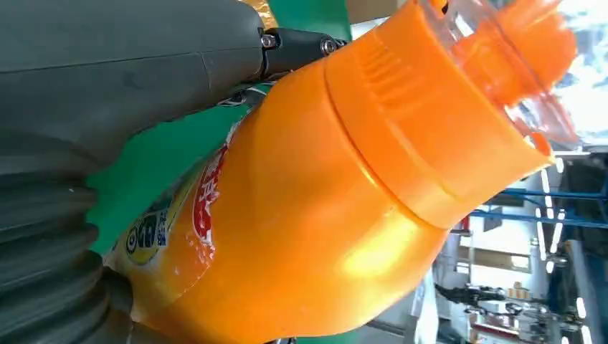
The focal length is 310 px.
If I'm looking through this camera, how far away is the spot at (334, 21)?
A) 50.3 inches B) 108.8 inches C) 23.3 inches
C

